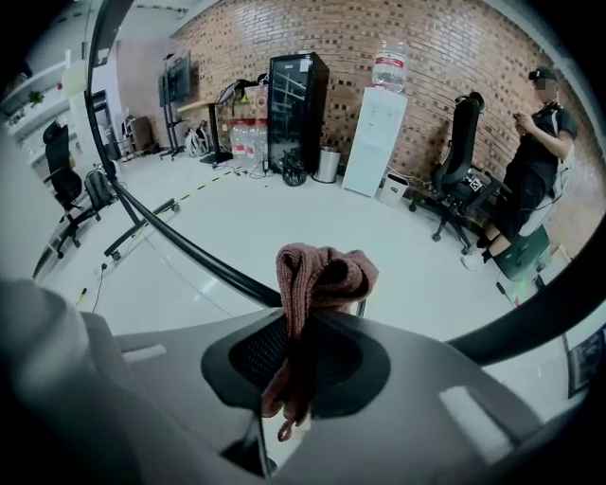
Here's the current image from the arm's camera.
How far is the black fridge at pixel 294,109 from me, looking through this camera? 864 mm
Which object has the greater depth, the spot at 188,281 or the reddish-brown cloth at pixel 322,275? The spot at 188,281
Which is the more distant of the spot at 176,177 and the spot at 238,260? The spot at 176,177
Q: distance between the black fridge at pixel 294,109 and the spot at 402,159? 1051 mm
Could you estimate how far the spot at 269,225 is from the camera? 766 mm
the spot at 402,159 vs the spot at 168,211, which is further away The spot at 402,159
